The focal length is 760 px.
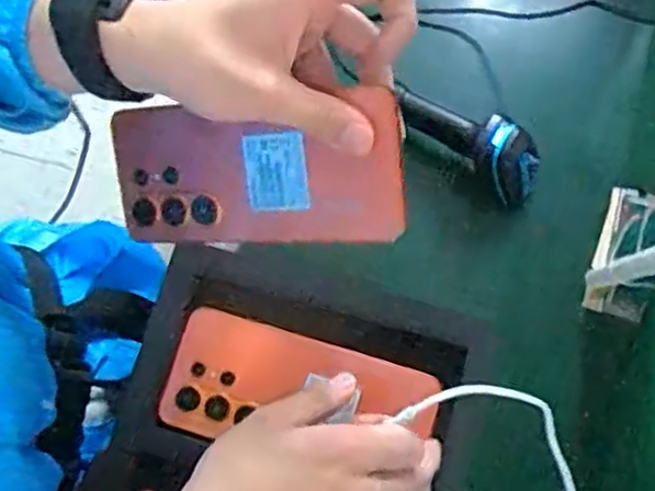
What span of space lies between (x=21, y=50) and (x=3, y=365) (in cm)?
15.9

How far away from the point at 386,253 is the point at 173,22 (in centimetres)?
48.4

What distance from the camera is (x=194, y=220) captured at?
42.5cm

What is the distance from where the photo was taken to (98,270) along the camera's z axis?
0.571 meters

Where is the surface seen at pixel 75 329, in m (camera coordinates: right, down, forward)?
(-0.177, 0.059, 0.535)

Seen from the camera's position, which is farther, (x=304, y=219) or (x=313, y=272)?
(x=313, y=272)

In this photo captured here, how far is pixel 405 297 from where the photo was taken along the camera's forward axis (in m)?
0.785

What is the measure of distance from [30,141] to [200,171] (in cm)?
121.6

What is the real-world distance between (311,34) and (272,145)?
6.1 cm

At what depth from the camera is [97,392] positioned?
1.790 ft

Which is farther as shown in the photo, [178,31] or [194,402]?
[194,402]

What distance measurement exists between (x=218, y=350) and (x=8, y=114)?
0.197 meters

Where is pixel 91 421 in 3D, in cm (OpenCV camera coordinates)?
(-16.6, 12.4, 54.0)

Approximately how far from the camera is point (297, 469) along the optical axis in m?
0.387

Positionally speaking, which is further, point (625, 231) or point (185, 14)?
point (625, 231)

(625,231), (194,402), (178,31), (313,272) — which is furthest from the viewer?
(313,272)

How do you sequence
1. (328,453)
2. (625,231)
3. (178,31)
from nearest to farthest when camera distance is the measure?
1. (178,31)
2. (328,453)
3. (625,231)

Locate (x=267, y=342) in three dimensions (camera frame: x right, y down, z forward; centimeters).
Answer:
(-4.0, 6.4, 50.0)

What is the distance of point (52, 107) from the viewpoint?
0.394 metres

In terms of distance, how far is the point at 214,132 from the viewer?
0.409 meters

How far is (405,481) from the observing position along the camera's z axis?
16.71 inches

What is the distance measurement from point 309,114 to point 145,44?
8.1 centimetres

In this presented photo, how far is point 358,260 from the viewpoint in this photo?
796 millimetres
